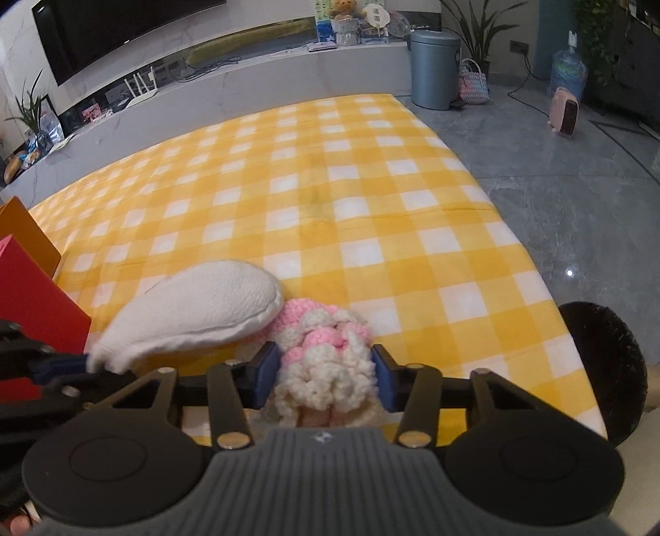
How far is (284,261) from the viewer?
9.19 inches

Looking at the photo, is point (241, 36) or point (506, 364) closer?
point (506, 364)

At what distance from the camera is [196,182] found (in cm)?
33.3

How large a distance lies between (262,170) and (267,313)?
0.21 meters

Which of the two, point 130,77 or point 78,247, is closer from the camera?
point 78,247

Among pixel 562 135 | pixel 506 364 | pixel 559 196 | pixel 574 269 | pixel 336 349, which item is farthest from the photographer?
pixel 562 135

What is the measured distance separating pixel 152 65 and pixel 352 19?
3.781 ft

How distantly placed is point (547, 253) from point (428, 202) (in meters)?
0.67

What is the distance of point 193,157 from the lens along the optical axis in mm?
382

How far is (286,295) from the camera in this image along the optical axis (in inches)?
8.41

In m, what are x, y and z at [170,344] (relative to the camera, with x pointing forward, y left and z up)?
(0.145, 0.081, -0.034)

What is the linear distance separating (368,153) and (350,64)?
1331 mm

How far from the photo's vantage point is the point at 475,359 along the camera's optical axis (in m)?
0.17

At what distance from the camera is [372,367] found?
0.388ft

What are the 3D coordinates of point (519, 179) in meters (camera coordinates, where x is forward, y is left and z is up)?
(0.883, -0.675, 0.343)

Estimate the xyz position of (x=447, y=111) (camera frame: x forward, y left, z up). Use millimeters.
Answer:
(1252, -593, 804)

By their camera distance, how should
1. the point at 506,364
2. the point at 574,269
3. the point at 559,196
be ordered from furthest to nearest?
the point at 559,196
the point at 574,269
the point at 506,364

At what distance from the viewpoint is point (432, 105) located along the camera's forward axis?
1.27 meters

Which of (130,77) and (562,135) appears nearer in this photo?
(562,135)

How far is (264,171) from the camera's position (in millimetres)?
318

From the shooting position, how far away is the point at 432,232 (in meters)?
0.23

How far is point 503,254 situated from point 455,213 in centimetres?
5.6

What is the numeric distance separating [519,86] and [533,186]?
136.7cm
